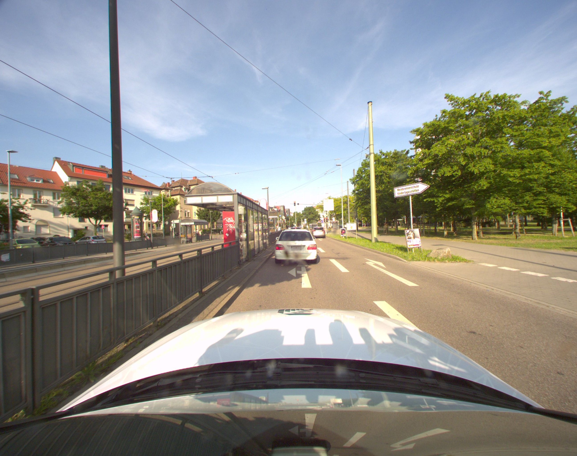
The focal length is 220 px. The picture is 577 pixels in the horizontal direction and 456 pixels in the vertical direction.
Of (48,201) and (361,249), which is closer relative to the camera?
(361,249)

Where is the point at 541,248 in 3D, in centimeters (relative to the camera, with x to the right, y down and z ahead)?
(1095, 96, 948)

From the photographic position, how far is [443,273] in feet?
22.7

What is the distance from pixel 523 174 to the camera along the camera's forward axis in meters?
11.4

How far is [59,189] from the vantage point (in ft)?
133

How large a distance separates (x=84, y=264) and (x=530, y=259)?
19.4 metres

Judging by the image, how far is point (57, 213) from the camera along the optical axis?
4016 centimetres

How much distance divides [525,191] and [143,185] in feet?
217

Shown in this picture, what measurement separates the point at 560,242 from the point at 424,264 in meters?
9.45

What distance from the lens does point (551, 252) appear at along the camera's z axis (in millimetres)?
8533

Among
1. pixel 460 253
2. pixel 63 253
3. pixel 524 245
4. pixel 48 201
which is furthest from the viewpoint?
pixel 48 201

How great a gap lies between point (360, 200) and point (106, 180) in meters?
53.3

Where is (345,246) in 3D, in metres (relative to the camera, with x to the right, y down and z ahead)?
(4.04, 1.52, 16.55)

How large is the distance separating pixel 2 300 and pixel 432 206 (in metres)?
25.5

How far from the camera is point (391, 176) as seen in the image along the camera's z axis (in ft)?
80.6

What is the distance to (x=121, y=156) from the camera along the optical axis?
270 centimetres

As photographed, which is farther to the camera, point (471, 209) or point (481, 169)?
point (471, 209)

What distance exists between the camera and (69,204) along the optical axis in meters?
34.5

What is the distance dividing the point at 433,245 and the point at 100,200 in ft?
155

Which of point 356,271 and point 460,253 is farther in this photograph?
point 460,253

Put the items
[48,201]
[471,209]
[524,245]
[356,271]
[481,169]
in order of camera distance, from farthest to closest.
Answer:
1. [48,201]
2. [471,209]
3. [481,169]
4. [524,245]
5. [356,271]

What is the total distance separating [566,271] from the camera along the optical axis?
5.88 metres

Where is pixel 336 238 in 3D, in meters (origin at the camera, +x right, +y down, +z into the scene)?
(5.23, 1.43, 25.78)
